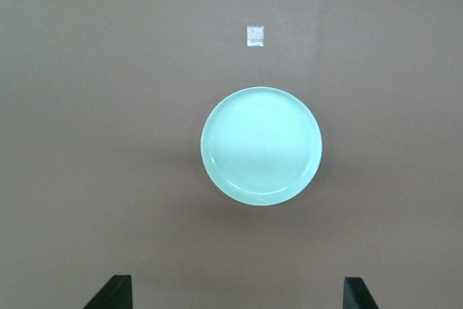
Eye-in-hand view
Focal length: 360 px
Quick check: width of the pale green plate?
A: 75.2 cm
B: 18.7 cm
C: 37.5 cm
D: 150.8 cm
B: 18.7 cm

